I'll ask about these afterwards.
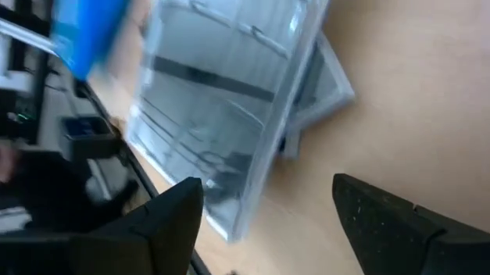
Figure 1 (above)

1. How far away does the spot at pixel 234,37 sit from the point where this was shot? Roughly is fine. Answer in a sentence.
The camera is separated from the spot at pixel 234,37 by 15 cm.
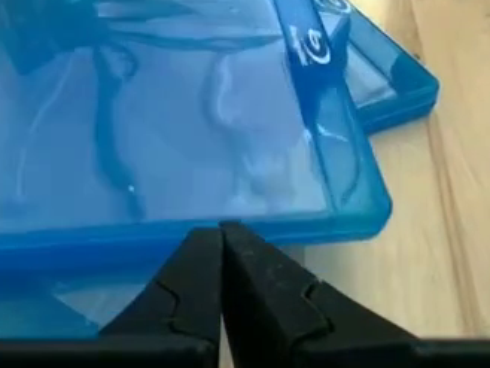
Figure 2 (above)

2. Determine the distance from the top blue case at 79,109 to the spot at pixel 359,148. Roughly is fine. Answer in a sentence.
The direct distance between the top blue case at 79,109 and the spot at pixel 359,148 works out to 9 cm.
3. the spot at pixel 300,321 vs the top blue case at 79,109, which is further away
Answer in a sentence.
Between the spot at pixel 300,321 and the top blue case at 79,109, the greater distance from the camera belongs to the top blue case at 79,109.
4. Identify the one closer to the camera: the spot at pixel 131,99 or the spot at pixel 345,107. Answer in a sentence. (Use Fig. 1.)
Of the spot at pixel 131,99 and the spot at pixel 345,107, the shallower in depth is the spot at pixel 345,107.
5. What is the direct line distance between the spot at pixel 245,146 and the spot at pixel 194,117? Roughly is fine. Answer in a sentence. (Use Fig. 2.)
The vector from the spot at pixel 245,146 to the spot at pixel 194,117 has a length of 2 cm.
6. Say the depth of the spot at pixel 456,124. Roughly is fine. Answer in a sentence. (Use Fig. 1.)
Looking through the camera, the spot at pixel 456,124 is about 9 cm away.
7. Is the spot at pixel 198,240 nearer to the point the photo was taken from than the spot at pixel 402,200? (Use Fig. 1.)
no
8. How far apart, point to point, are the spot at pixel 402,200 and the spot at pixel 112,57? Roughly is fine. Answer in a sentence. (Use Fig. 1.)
distance from the spot at pixel 402,200 to the spot at pixel 112,57 is roughly 34 cm
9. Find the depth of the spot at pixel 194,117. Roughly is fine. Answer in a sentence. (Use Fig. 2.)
From the lens, the spot at pixel 194,117 is about 15 cm away.
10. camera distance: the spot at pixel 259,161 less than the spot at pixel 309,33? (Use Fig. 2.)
yes
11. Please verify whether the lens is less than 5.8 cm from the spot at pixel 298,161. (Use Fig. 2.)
no
